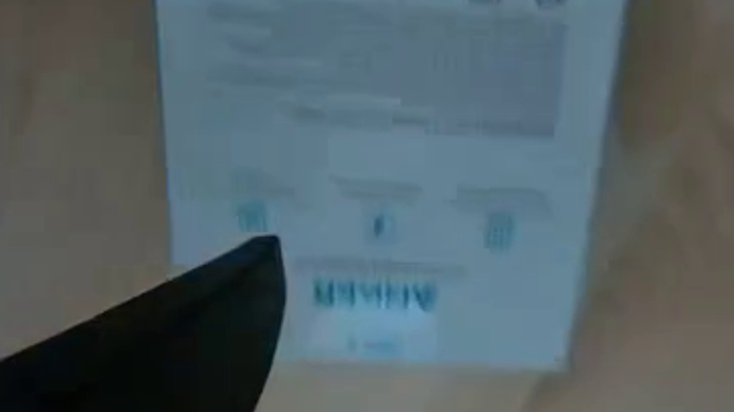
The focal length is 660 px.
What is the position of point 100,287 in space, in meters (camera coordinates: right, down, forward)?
(-0.063, 0.019, 0.169)

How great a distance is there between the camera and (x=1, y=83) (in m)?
0.151

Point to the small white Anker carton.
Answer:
[397,83]

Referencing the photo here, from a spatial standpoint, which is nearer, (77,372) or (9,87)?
(77,372)

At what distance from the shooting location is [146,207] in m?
0.159

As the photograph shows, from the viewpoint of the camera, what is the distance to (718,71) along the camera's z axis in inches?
5.27

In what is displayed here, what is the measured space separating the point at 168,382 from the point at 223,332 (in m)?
0.012

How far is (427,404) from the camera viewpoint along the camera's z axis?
0.573 ft

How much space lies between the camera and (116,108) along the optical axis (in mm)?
151

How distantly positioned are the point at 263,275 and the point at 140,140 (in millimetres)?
69

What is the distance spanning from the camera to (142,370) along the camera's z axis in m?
0.072

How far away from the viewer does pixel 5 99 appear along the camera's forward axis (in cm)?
15.2

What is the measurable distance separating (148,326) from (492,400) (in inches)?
4.61

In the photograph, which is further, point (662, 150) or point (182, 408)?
point (662, 150)

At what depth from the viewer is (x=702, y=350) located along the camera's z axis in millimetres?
161

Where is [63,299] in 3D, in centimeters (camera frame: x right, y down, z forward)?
(-7.2, 2.2, 17.1)

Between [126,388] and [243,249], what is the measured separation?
0.035m

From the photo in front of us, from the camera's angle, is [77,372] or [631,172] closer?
[77,372]
